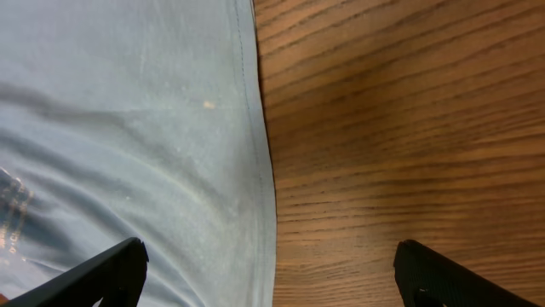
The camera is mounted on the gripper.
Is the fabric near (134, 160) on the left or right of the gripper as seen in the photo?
left
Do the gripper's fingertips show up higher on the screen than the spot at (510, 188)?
no
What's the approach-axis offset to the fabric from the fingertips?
~11.7 cm
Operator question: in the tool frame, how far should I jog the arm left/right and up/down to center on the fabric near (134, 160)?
left: 10.5 cm, then down: 2.3 cm
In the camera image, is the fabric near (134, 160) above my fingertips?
yes
